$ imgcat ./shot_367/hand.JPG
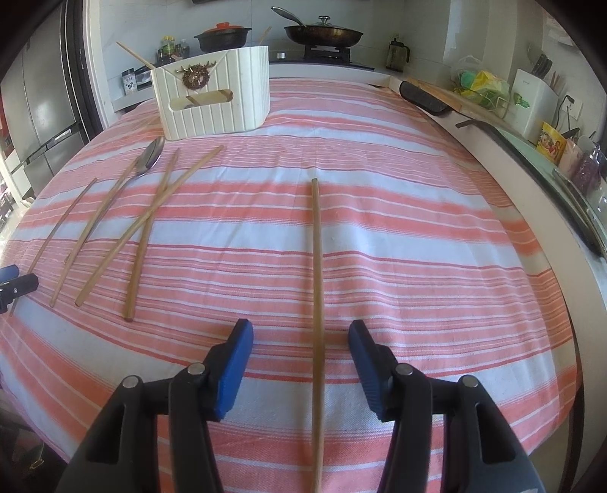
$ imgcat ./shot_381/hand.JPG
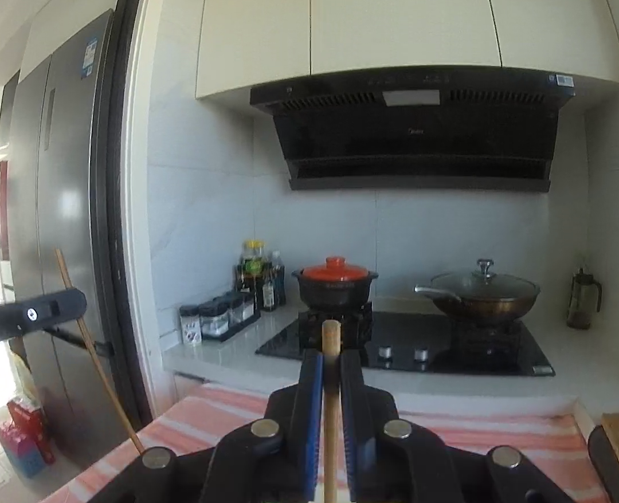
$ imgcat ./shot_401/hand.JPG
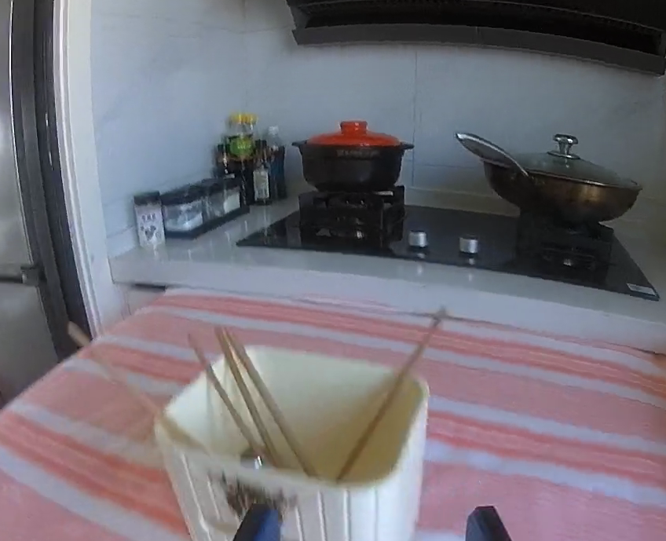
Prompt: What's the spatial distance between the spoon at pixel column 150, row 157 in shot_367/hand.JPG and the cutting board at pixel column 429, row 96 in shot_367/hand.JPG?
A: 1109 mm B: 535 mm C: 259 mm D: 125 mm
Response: B

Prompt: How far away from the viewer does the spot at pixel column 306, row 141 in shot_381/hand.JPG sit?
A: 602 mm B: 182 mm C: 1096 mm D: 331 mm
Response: C

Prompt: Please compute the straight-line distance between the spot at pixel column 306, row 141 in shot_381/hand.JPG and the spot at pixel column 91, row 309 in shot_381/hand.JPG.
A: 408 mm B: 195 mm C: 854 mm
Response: C

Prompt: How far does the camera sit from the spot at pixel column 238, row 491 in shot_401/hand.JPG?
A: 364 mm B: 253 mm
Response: B

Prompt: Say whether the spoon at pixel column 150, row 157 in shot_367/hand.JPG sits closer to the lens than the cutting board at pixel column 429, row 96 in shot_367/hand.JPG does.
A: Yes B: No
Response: A

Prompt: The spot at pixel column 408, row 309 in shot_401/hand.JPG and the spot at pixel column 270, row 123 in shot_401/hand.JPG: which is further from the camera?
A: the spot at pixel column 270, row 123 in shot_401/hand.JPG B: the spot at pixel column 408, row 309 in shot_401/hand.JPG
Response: A

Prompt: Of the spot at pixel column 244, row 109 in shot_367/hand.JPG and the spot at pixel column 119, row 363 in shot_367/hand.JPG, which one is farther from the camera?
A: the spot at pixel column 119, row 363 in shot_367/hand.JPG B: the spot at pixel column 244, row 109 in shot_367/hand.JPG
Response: B

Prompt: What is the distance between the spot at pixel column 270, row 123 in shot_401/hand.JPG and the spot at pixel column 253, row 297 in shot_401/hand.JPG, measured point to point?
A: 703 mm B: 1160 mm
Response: A

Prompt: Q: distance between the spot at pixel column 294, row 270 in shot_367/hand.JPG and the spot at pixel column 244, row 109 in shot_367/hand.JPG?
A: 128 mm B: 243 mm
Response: B

